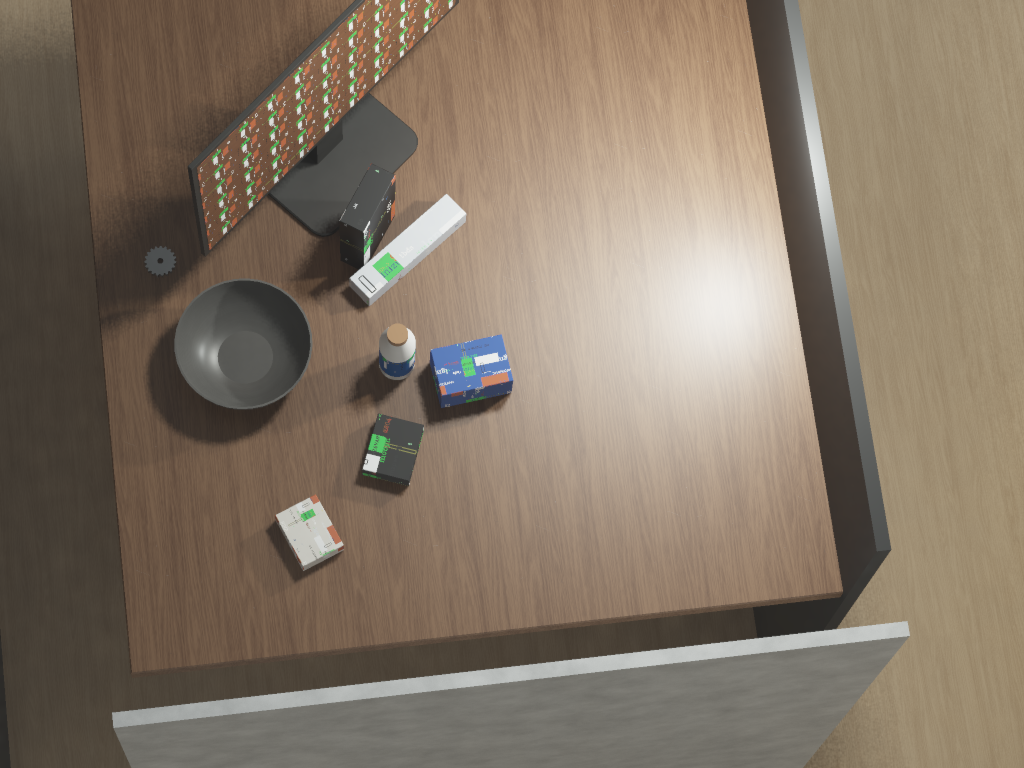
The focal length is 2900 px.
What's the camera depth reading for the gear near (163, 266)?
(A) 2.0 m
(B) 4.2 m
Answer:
(B) 4.2 m
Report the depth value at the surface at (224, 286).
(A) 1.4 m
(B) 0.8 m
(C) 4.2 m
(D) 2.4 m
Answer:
(C) 4.2 m
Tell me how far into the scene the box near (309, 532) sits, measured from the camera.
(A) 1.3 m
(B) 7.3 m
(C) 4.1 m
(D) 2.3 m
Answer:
(C) 4.1 m
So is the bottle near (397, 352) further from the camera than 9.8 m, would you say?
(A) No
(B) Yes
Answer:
(A) No
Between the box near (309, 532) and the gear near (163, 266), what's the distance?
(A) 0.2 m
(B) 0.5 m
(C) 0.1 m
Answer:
(B) 0.5 m
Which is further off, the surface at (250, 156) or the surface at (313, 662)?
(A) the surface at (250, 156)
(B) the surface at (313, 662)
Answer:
(B) the surface at (313, 662)
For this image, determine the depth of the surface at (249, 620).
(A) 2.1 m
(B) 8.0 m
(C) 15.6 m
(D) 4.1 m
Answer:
(D) 4.1 m
